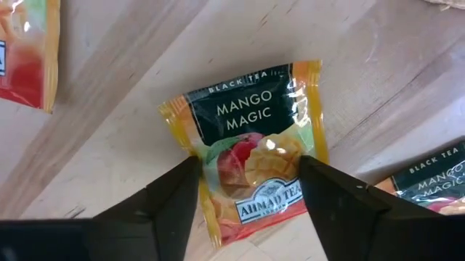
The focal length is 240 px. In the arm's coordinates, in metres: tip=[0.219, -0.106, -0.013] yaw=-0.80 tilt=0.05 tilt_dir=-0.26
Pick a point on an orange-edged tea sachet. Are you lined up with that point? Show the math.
Orange-edged tea sachet: at (248, 145)
Going straight down, the gripper lands at: (253, 168)
Offset right in the image ≈ -0.004 m
Offset up in the image ≈ 0.016 m
Image right, in the arm's axes = (cos(yaw), sin(yaw)) = (cos(-0.80), sin(-0.80)) = (0.697, -0.717)
Image up, in the arm's axes = (-sin(yaw), cos(yaw)) = (0.717, 0.697)
Move = offset right · image right + offset up · image up = -0.004 · (0.697, -0.717) + 0.016 · (0.717, 0.697) = (0.009, 0.014) m
New position = tip + move = (0.219, -0.106) + (0.009, 0.014) = (0.228, -0.092) m
Length of the move = √(0.009² + 0.014²) = 0.017 m
Lined up (within 0.02 m)? 0.017 < 0.02, so yes
